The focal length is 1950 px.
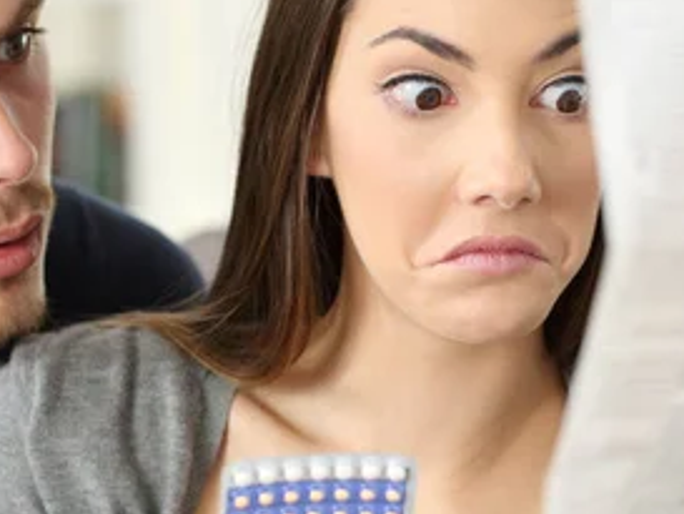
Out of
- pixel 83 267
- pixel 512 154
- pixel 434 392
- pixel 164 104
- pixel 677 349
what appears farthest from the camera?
pixel 164 104

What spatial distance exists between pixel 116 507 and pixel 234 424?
0.11 m

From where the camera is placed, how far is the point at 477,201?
3.80 feet

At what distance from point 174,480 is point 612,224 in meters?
0.58

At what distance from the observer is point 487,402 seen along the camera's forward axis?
1.37m

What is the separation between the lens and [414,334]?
4.42 ft

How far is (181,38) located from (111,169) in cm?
34

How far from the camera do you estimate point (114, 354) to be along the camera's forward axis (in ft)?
4.55

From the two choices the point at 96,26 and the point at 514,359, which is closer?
the point at 514,359

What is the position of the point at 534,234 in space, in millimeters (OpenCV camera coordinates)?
(116, -14, 1172)

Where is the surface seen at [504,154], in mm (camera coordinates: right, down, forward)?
(96, -60, 1142)

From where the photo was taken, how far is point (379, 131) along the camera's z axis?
3.93 feet

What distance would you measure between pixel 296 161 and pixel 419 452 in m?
0.23

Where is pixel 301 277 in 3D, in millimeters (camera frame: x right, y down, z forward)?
(-28, 14, 1377)

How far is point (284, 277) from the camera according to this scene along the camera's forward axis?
138 centimetres

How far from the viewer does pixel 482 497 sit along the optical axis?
138 cm

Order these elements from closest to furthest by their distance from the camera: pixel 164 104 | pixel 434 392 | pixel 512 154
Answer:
1. pixel 512 154
2. pixel 434 392
3. pixel 164 104

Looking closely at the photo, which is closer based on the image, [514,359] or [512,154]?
[512,154]

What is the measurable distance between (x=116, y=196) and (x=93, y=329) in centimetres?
298

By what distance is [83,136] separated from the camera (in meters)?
4.31

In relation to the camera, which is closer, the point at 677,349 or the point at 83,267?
the point at 677,349

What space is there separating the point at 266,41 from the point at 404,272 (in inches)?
7.9

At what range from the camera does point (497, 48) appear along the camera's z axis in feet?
3.81
